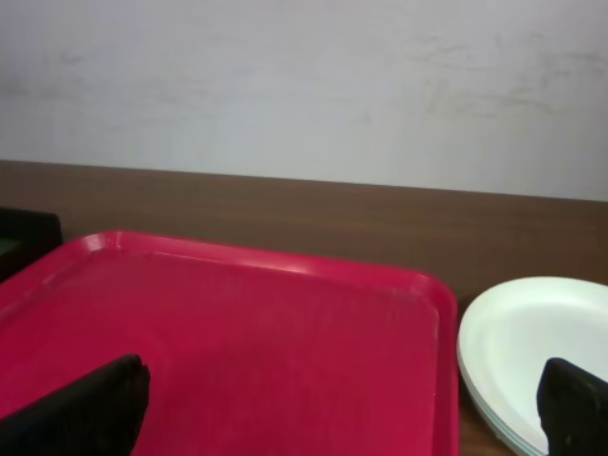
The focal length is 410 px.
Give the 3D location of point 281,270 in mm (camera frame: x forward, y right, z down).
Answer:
(428, -22, 44)

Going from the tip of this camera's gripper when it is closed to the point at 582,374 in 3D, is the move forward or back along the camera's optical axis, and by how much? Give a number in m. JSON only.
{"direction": "back", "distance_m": 0.018}

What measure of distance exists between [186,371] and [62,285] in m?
0.189

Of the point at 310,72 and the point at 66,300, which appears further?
the point at 310,72

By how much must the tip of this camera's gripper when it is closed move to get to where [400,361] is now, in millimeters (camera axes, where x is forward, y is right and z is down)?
(219, 67, 69)

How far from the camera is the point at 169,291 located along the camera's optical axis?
0.407 meters

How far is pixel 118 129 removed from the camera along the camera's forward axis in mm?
693

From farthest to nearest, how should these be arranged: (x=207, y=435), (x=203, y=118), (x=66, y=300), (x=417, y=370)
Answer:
1. (x=203, y=118)
2. (x=66, y=300)
3. (x=417, y=370)
4. (x=207, y=435)

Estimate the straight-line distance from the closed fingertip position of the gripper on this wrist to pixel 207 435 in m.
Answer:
0.214

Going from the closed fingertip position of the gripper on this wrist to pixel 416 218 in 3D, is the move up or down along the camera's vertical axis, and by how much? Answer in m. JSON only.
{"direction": "up", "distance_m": 0.047}

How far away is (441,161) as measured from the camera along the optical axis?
58.0cm

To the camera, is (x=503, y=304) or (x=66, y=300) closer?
(x=503, y=304)

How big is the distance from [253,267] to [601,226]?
1.423ft

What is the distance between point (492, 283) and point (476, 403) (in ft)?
0.550

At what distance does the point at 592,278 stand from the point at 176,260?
435mm

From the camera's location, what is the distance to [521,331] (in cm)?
32.7

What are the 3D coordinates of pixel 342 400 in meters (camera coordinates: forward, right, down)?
(0.286, 0.028, 0.121)

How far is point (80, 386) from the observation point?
78 millimetres

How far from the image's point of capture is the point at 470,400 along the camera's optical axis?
0.279 meters

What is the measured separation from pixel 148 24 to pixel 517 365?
0.623 meters

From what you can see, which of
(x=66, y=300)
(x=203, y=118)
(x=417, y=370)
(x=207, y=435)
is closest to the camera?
(x=207, y=435)

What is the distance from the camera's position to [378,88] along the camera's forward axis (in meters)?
0.555

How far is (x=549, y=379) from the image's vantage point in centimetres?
8.6

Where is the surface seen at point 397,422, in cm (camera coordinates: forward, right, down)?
(26.8, 6.2, 12.9)

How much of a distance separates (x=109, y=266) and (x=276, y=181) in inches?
10.90

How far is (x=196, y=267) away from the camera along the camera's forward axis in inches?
17.32

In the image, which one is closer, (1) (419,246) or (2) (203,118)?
(1) (419,246)
